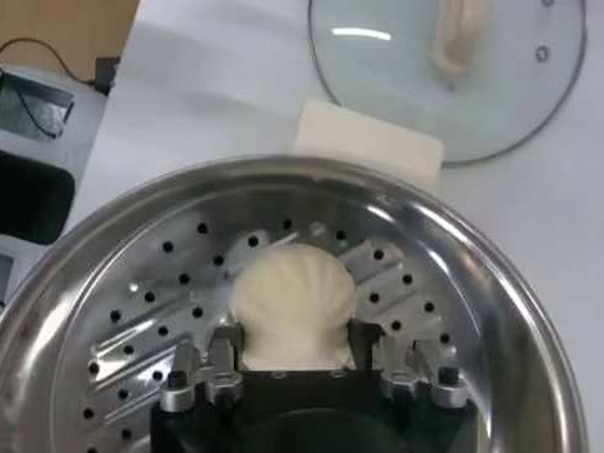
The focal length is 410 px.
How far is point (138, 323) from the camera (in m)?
0.257
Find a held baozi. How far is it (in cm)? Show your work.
Position in the image: (293, 304)
Edges: (230, 306), (357, 306)
Span in the image = 357 - 230 = 127 px
Real span: about 7.0 cm
Distance = focal length * real span / span in the image = 410 * 7.0 / 127 = 22.6 cm
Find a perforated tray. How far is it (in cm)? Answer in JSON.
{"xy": [151, 325], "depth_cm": 25.8}
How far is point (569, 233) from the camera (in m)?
0.414
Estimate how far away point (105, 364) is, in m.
0.256
